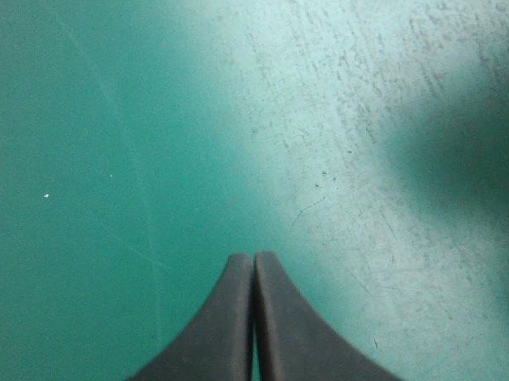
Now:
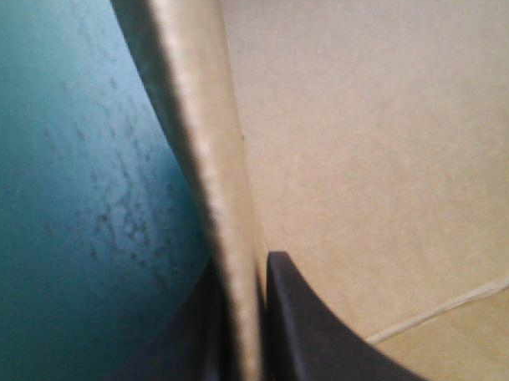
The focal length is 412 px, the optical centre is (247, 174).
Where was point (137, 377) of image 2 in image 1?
on the gripper
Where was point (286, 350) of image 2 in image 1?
on the gripper
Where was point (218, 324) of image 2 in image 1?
on the gripper
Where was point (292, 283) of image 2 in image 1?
on the gripper
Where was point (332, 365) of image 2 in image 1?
on the gripper
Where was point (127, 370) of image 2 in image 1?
on the gripper
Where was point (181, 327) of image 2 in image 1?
on the gripper
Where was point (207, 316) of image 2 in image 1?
on the gripper
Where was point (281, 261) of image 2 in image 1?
on the gripper
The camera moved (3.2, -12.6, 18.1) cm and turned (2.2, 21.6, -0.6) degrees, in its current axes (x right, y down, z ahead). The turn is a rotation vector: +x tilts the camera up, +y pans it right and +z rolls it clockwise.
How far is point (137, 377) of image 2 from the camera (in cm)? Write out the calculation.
In image 1: it moves with the camera, so can't triangulate
Depth ≈ 6.3 cm
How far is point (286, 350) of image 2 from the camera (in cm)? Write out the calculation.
In image 1: it moves with the camera, so can't triangulate
Depth ≈ 7.5 cm
